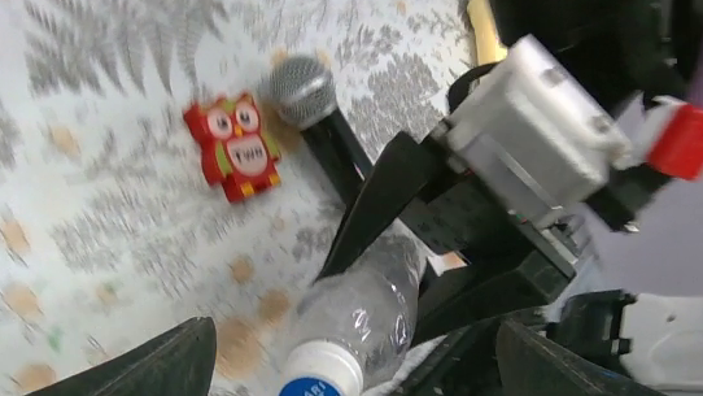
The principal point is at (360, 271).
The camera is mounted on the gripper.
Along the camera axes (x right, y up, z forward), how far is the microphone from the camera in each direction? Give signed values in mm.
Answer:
(-43, 133, 360)
